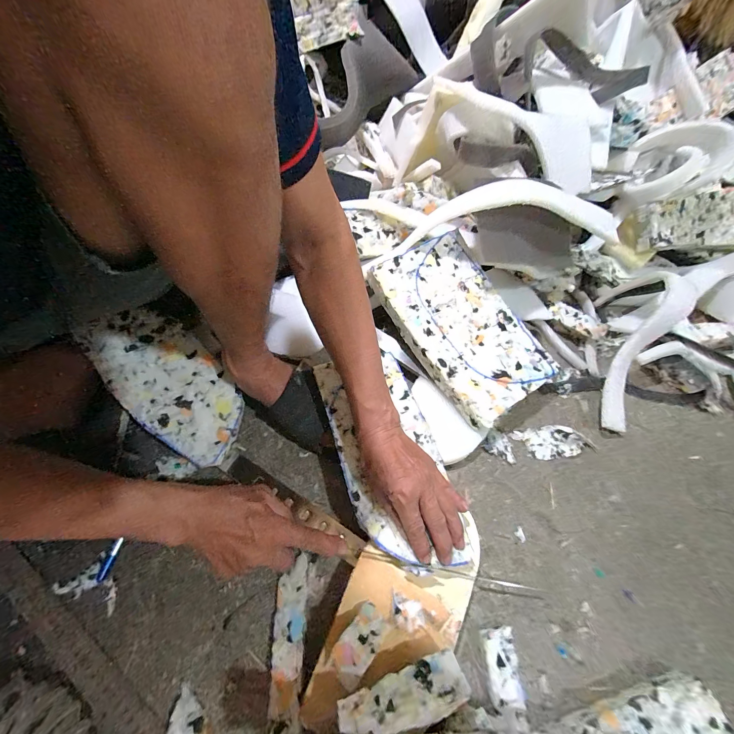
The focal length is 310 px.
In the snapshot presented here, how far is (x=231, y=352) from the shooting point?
37.3 centimetres

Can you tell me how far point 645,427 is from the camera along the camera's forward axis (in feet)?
1.56

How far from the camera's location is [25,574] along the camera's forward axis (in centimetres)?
35.9

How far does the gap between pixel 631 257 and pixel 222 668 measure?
880mm

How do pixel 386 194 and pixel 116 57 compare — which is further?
pixel 386 194

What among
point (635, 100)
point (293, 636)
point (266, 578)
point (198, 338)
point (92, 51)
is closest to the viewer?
point (92, 51)

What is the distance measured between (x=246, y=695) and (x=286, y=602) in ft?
0.26

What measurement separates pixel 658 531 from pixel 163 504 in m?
0.58

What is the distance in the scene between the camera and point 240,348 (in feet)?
1.20

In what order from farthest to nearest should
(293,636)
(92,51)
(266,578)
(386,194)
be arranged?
(386,194) > (266,578) > (293,636) > (92,51)

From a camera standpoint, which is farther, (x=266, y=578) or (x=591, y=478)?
(x=591, y=478)

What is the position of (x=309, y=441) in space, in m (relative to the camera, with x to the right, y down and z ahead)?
(-0.079, 0.102, 0.424)

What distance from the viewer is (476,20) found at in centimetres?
61.0

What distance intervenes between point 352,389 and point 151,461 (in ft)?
1.08

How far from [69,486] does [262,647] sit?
0.823ft

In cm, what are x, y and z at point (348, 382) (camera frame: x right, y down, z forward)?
(-2.1, 1.8, 34.8)

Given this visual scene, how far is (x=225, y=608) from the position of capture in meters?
0.35

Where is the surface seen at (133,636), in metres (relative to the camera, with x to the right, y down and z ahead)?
(-0.252, 0.290, 0.333)

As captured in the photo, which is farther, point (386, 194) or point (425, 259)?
point (386, 194)

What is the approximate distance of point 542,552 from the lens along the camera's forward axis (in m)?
0.38

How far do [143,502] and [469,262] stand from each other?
0.52m

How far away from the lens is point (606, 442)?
45.9 centimetres

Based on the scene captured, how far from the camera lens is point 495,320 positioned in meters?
0.48
